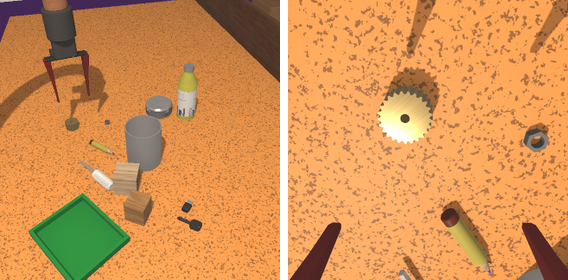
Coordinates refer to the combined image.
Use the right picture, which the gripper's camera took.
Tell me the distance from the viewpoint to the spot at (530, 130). 0.214 meters
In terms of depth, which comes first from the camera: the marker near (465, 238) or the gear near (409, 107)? the gear
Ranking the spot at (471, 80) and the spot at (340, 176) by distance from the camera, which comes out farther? the spot at (340, 176)
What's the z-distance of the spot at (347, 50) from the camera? 0.192 meters
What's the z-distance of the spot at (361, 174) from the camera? 0.236 meters
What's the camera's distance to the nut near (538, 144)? 0.216 meters
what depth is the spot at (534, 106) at 0.207 meters
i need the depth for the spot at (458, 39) 0.188 meters
